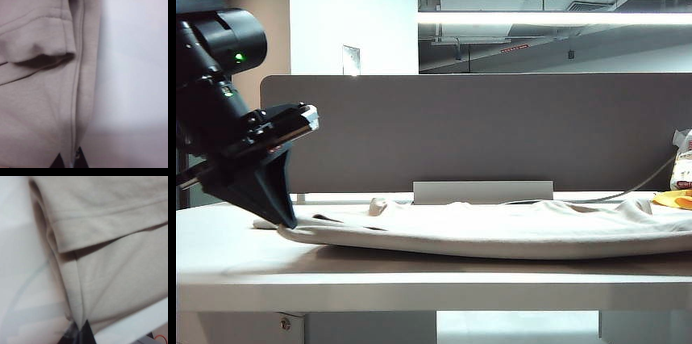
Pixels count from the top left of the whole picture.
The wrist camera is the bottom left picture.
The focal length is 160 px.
Operator: Range to the surface at (57, 307) (meters)?
Robot: 0.137
Operator: How far is the surface at (27, 216) from me, looking through this camera (meters)?
Robot: 0.132
Operator: what is distance of the surface at (41, 263) to the camera
Use meters.
Robot: 0.134
Operator: What's the spatial distance between the surface at (156, 311) and the surface at (27, 216) (meters)?
Robot: 0.153
Operator: Find the depth of the surface at (3, 259). Use meters.
Robot: 0.127
